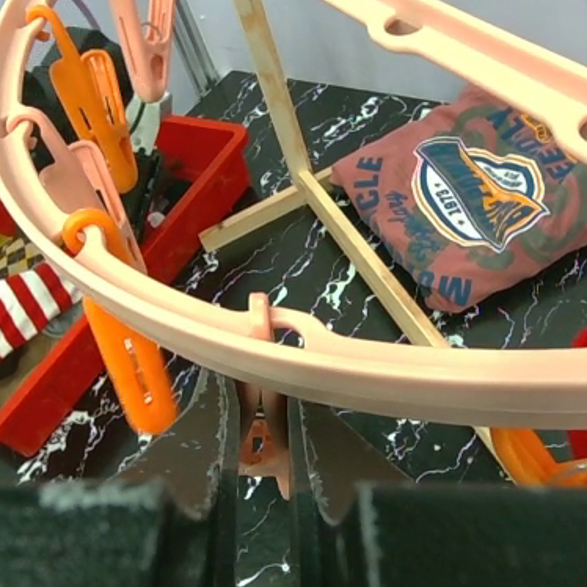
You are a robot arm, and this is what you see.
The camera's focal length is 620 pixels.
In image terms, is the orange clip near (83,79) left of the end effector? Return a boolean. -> True
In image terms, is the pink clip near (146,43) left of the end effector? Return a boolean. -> True
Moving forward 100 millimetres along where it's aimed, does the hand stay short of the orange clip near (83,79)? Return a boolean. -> True
